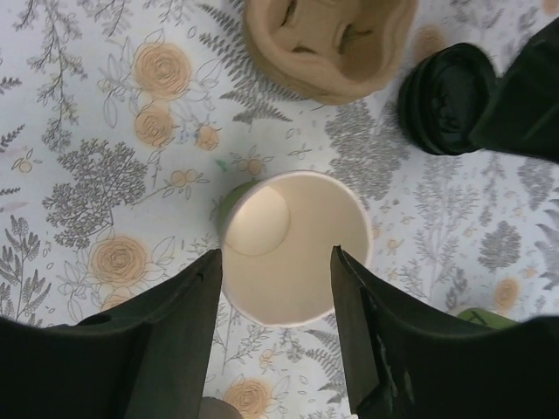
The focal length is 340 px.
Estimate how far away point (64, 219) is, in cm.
24.6
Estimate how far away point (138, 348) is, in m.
0.062
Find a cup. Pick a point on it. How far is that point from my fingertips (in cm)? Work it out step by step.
Where the fingertips would meet: at (276, 257), depth ≈ 14.9 cm
Cup: at (282, 223), depth ≈ 29.8 cm
Forward = object depth − fingertip depth = 29.8 − 14.9 = 14.9 cm
Right of the fingertips ≈ 0.4 cm
Down from the fingertips ≈ -1.1 cm
Distance = √(forward² + right² + down²) = √(14.9² + 0.4² + (-1.1)²) = 14.9 cm
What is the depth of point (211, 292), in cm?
12.5
